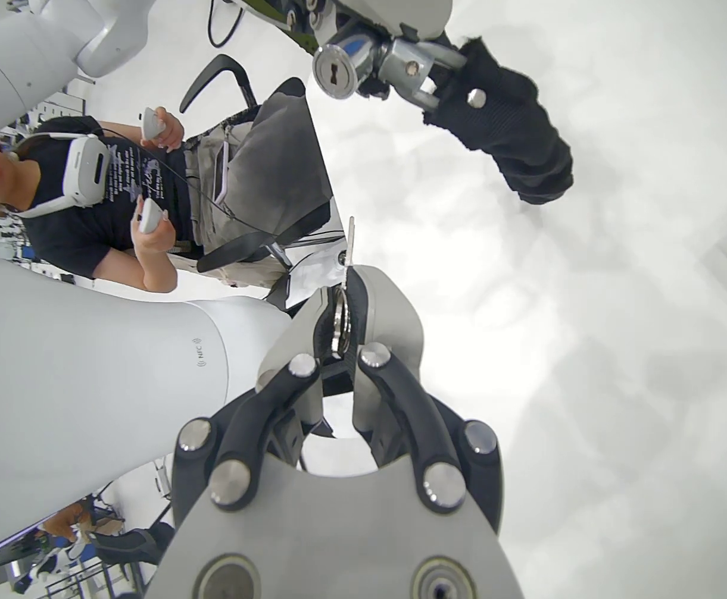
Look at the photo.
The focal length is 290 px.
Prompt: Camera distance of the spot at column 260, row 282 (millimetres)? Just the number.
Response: 1028

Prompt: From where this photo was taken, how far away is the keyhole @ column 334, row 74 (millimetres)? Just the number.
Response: 95

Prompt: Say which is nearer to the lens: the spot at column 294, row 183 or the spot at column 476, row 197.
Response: spot at column 476, row 197

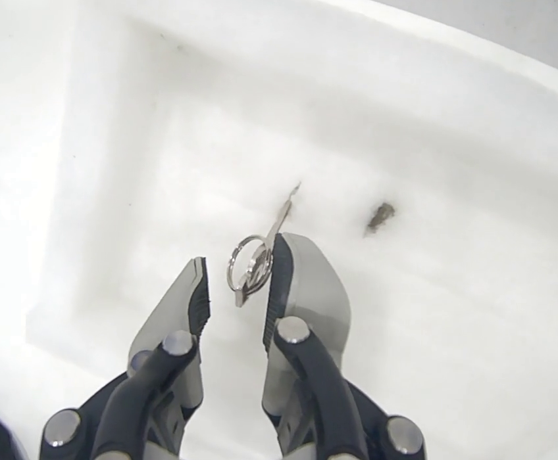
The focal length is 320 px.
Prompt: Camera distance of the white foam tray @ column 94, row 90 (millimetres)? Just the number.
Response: 145

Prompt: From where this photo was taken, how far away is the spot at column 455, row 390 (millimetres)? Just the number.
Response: 152

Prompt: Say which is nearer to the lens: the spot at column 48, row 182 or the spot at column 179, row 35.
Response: spot at column 179, row 35

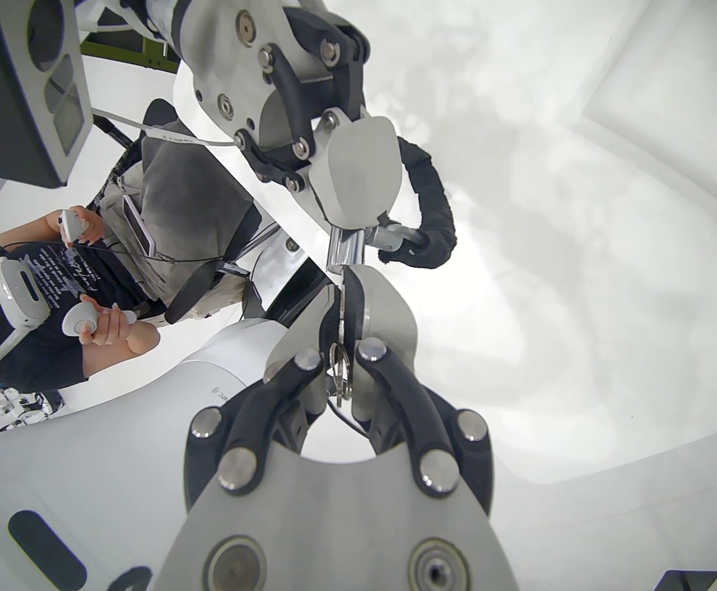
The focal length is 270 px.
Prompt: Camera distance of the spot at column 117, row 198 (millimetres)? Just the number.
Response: 656

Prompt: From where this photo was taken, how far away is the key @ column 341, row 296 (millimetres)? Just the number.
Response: 116

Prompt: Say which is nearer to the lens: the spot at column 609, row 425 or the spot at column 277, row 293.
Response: spot at column 609, row 425

